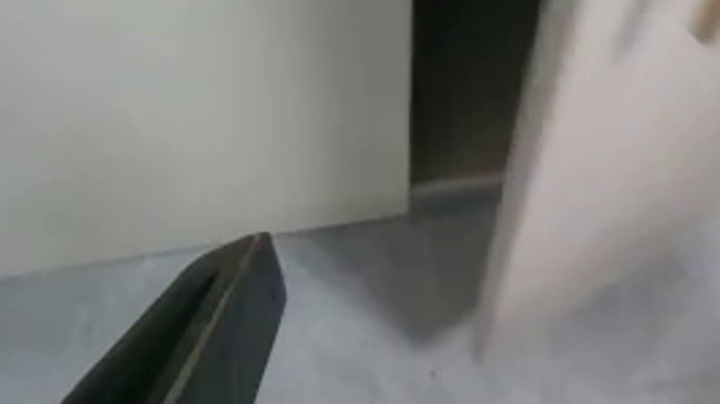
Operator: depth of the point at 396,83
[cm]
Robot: 59 centimetres
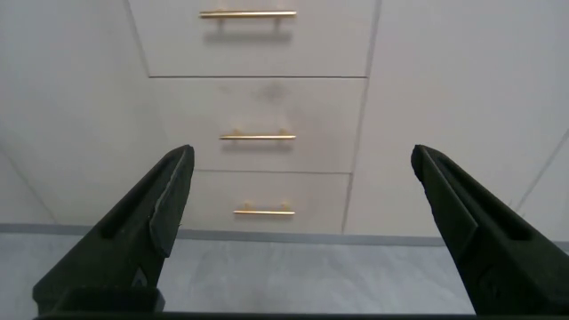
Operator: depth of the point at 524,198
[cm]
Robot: 69 centimetres
